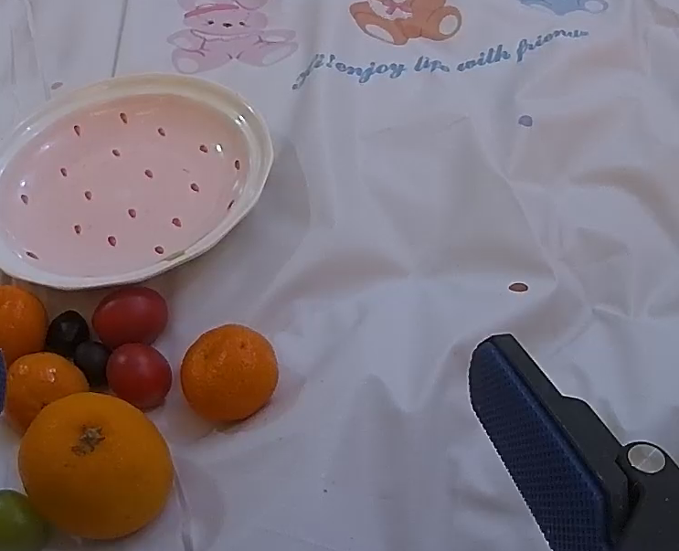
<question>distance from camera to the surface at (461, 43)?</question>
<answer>17.1 inches</answer>
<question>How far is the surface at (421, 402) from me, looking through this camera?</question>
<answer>9.3 inches</answer>
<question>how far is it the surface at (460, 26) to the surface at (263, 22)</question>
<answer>6.9 inches</answer>
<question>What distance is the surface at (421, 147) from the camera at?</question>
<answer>14.1 inches</answer>
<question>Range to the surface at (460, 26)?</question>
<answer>17.7 inches</answer>
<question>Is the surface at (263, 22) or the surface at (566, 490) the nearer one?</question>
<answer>The surface at (566, 490)</answer>
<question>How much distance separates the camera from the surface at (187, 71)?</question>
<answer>16.4 inches</answer>
